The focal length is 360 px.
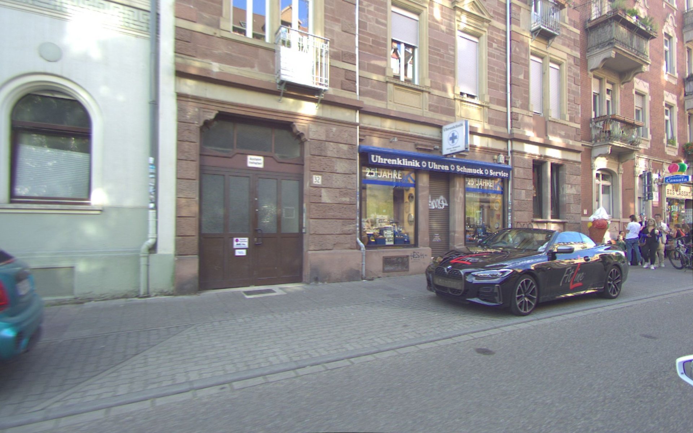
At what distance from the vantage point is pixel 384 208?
33.3 feet

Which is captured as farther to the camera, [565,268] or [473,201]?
[473,201]

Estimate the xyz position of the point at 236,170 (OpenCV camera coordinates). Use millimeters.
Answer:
(-2399, -988, 7551)

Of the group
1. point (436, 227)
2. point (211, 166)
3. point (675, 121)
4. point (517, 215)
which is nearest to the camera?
point (211, 166)

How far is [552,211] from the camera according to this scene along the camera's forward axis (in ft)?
43.6

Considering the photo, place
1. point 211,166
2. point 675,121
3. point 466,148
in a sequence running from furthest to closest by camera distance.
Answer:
point 675,121
point 466,148
point 211,166

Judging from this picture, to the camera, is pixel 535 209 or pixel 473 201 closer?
pixel 473 201

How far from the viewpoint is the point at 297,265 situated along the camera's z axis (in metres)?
8.20

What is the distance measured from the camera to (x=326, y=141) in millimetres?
8270

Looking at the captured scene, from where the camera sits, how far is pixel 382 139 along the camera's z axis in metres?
9.32

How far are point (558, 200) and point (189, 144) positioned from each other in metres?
12.6

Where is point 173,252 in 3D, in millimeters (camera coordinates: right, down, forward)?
(-3307, 598, 6667)

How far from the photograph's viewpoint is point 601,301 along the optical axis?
22.0 ft

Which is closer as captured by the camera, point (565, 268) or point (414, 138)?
point (565, 268)

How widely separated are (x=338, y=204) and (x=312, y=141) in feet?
4.95

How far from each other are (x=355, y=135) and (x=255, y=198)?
292 cm

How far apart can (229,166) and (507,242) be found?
6.27m

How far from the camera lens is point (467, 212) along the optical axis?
11.9m

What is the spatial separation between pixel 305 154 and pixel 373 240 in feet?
9.15

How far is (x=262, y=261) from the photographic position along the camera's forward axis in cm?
783

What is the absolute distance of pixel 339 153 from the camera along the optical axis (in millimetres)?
8506

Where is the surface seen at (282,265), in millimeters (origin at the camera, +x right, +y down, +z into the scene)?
(-1523, 1008, 8051)

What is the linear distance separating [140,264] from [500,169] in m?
10.2
